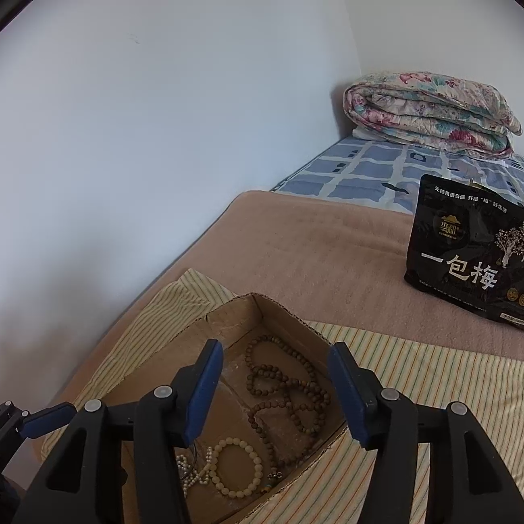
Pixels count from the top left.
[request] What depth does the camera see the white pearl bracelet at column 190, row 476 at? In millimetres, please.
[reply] 180 millimetres
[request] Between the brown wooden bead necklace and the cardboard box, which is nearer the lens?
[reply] the brown wooden bead necklace
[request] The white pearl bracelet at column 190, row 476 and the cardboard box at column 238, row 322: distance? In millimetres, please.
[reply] 183 millimetres
